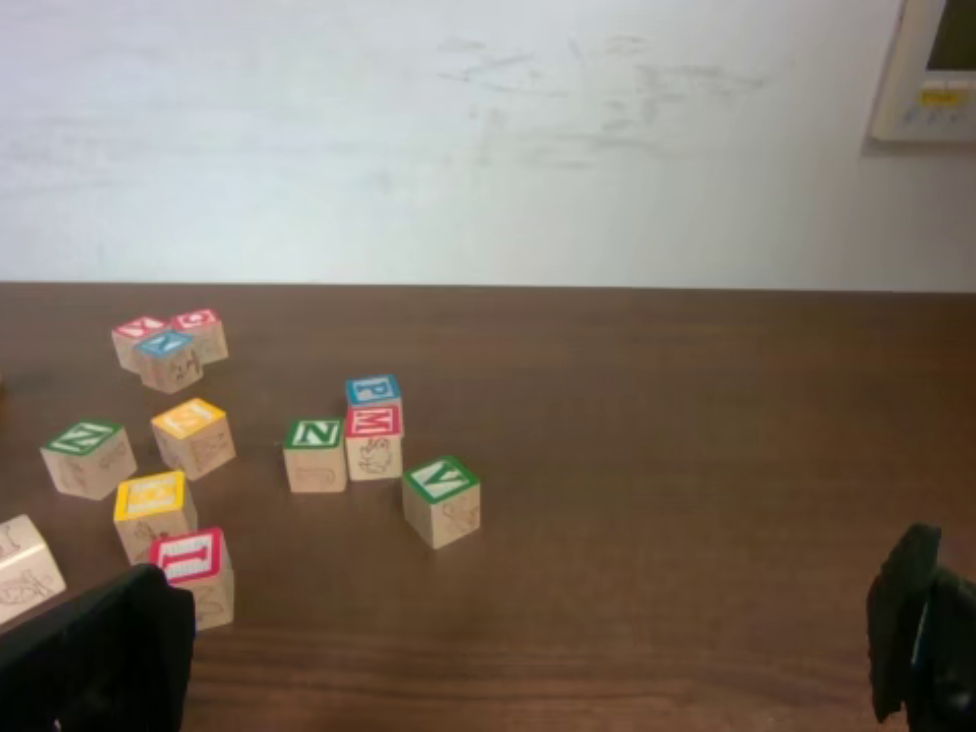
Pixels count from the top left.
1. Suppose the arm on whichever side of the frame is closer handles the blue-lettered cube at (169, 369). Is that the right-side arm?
no
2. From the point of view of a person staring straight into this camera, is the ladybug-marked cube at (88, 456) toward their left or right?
right
